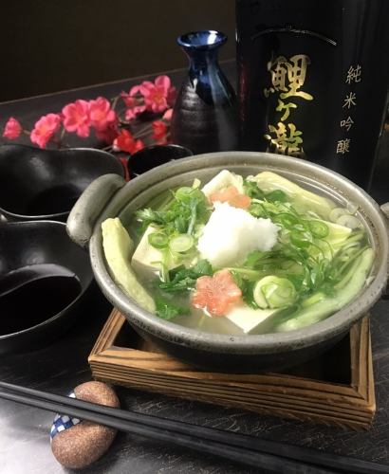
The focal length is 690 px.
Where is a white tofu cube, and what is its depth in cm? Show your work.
Location: (248, 317)
Edge pixels: (225, 317), (277, 310)
Apparent size = √((277 − 225)² + (317 − 310)²) = 52 px
Real size ≈ 2.9 cm
Depth = focal length × real size ÷ apparent size = 690 × 2.9 ÷ 52 = 38.5 cm
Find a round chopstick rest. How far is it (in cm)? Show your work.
Location: (82, 432)
Edge pixels: (66, 466), (103, 383)
Apparent size = √((103 − 66)² + (466 − 383)²) = 91 px
Real size ≈ 5.1 cm
Depth = focal length × real size ÷ apparent size = 690 × 5.1 ÷ 91 = 38.7 cm
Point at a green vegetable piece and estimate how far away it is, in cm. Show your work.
Location: (328, 301)
Edge pixels: (268, 332), (374, 257)
Apparent size = √((374 − 268)² + (332 − 257)²) = 130 px
Real size ≈ 7.1 cm
Depth = focal length × real size ÷ apparent size = 690 × 7.1 ÷ 130 = 37.7 cm
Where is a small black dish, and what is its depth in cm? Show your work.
Location: (155, 157)
Edge pixels: (127, 166), (187, 148)
Apparent size = √((187 − 127)² + (166 − 148)²) = 63 px
Real size ≈ 5.1 cm
Depth = focal length × real size ÷ apparent size = 690 × 5.1 ÷ 63 = 55.9 cm
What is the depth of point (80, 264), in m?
0.492
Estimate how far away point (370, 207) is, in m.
0.407
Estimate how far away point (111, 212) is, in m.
0.424
